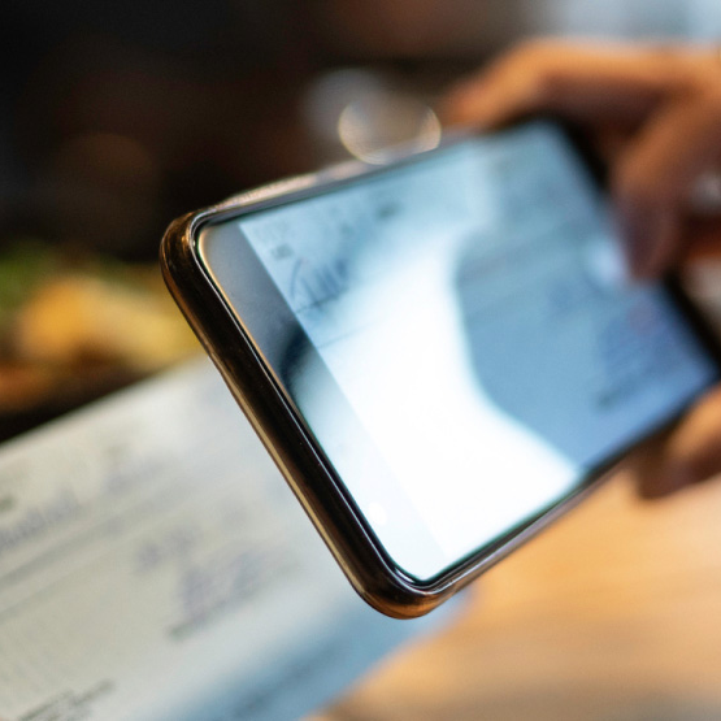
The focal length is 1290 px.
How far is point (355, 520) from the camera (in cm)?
24.0
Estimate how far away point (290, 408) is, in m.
0.24
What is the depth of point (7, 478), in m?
0.27
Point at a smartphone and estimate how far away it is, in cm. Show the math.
Position in the image: (439, 350)
Endpoints: (182, 308), (713, 383)
Apparent span = sqrt((713 - 182)^2 + (383 - 308)^2) = 536 px
Actual span ≈ 11.5 cm
Distance = focal length * actual span / apparent span = 1290 * 11.5 / 536 = 27.7 cm
